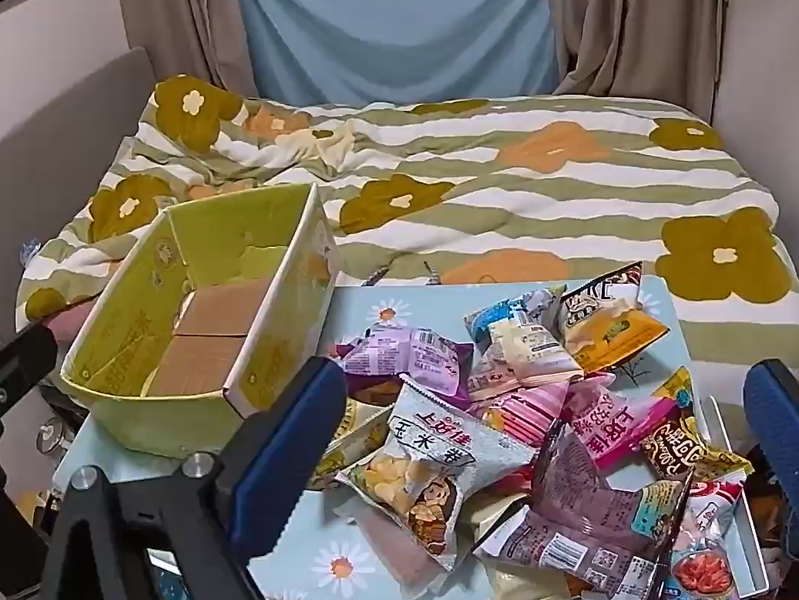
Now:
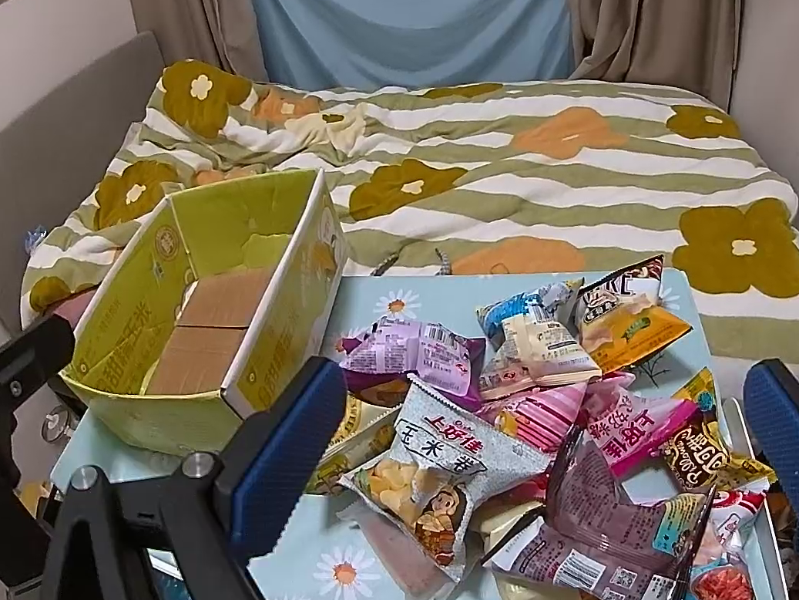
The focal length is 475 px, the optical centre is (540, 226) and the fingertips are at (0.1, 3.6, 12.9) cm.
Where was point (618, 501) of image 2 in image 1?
[597, 486]
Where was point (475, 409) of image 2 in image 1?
[463, 407]
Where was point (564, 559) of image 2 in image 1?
[549, 542]
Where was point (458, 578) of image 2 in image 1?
[450, 567]
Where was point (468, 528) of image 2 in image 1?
[458, 518]
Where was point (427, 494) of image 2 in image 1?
[419, 485]
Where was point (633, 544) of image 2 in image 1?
[613, 526]
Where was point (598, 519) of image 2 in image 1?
[579, 503]
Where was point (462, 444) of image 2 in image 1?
[452, 438]
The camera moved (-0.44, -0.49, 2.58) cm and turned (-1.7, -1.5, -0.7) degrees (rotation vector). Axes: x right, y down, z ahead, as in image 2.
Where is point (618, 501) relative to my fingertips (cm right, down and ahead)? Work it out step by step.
In image 1: (597, 486)
Lens distortion: too large to triangulate
Estimated depth ~ 23.0 cm
Right of the camera ~ 4.4 cm
Down from the camera ~ 15.3 cm
From the fingertips = (right, down, depth) - fingertips = (4.4, 15.3, 23.0) - (0.1, 3.6, 12.9) = (4.3, 11.7, 10.1) cm
Is that point where the fingertips would close? no
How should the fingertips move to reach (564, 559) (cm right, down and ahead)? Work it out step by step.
In image 1: (549, 542)
Lens distortion: too large to triangulate
Estimated depth ~ 21.9 cm
Right of the camera ~ 1.4 cm
Down from the camera ~ 18.7 cm
From the fingertips = (right, down, depth) - fingertips = (1.4, 18.7, 21.9) - (0.1, 3.6, 12.9) = (1.3, 15.1, 9.0) cm
Is that point where the fingertips would close? no
